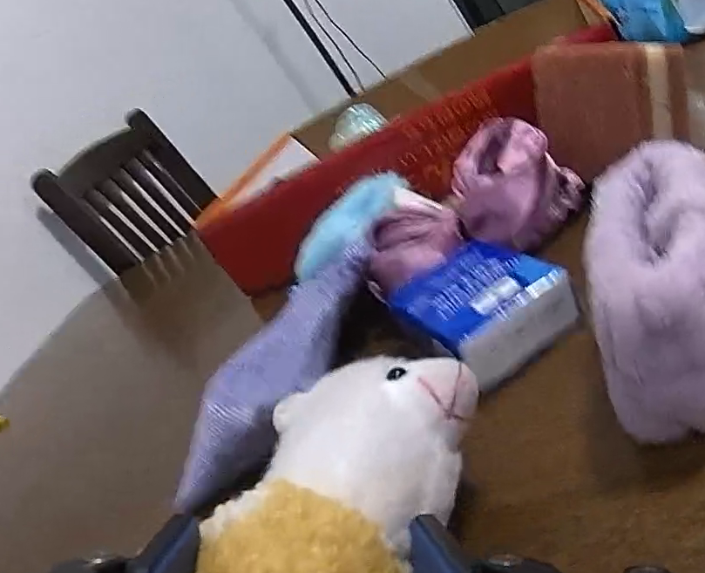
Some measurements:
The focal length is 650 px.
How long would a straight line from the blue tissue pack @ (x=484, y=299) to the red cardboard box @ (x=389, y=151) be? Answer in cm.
~18.4cm
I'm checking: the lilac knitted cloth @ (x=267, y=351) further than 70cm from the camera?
nope
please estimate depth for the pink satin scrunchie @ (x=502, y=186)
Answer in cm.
~30.0cm
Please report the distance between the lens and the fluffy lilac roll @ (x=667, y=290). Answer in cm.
~14.7cm
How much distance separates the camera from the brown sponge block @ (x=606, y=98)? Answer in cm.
~27.9cm
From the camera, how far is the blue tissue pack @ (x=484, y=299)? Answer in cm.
~24.2cm
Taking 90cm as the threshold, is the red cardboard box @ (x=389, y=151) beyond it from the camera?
nope
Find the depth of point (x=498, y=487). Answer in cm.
~19.4cm
